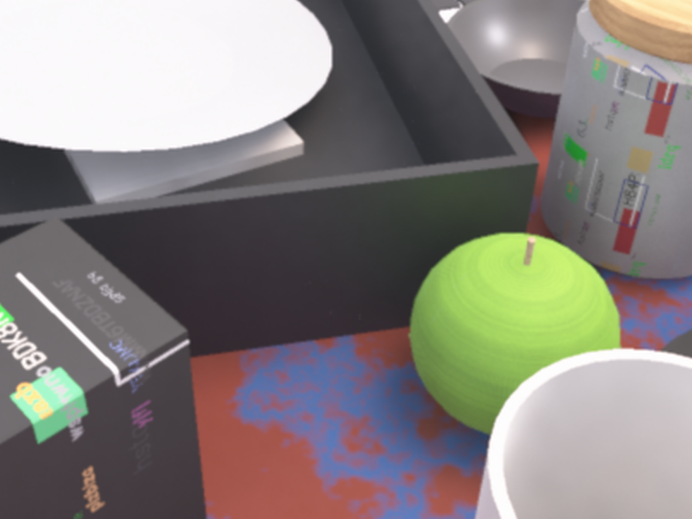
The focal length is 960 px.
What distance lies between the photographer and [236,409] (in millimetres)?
354

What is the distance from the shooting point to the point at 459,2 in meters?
0.577

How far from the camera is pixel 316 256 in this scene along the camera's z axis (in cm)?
35.3

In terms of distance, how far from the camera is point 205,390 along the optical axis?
36.0cm

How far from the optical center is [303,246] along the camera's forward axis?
1.143 ft

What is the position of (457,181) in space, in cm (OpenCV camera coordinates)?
(4.0, -2.8, 34.5)

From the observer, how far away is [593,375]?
25.6 centimetres

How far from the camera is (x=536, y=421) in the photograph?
0.844 ft

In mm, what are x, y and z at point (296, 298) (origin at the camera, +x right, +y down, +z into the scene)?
(-19, 15, 364)

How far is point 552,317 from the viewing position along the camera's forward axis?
1.013 ft
